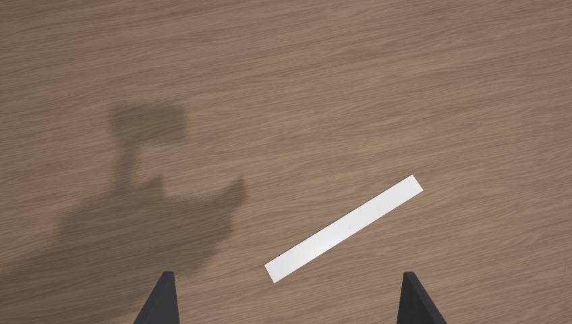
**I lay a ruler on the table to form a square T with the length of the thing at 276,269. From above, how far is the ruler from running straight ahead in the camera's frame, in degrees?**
30

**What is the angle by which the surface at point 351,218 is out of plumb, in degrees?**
90

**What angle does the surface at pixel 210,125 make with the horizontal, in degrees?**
0

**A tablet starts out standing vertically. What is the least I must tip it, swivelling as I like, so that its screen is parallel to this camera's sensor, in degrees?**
77

